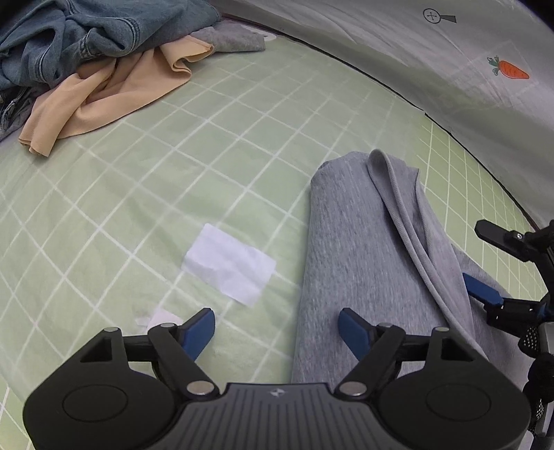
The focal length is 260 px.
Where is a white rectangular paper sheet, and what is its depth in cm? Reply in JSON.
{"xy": [230, 265], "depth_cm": 17.9}
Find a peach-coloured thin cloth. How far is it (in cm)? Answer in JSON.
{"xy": [104, 93], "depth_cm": 19.9}
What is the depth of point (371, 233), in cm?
18.9
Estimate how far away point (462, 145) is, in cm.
34.3
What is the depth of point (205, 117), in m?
0.22
